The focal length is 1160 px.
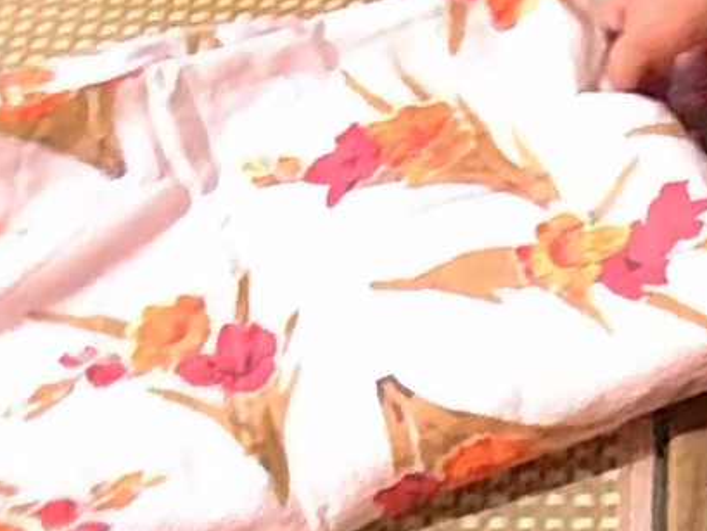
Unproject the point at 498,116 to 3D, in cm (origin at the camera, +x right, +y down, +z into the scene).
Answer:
(8.4, -8.5, 65.8)

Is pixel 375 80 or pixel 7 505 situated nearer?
pixel 7 505

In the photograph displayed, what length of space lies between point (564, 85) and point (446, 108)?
0.07 m

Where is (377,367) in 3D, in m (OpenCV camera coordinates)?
(0.013, 0.049, 0.577)

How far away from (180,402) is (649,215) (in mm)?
250

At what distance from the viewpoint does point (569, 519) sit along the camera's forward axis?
1.931 feet

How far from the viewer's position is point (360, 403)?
573 mm

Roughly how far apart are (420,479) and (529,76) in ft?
0.76

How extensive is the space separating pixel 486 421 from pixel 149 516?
0.17 meters

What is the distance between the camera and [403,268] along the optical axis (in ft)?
1.97

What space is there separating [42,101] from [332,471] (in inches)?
9.87

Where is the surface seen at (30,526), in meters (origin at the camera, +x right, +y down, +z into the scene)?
(-0.150, 0.122, 0.576)

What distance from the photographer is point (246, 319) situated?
0.61 meters

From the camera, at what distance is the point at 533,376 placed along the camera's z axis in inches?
21.79

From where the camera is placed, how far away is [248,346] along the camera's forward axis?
1.961ft

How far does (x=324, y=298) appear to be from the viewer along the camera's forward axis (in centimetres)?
60.1

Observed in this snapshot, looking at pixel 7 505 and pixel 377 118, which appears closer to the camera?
pixel 7 505

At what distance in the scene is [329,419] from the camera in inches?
22.58

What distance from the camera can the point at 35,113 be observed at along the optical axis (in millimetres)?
628

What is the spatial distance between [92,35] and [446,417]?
14.18 inches
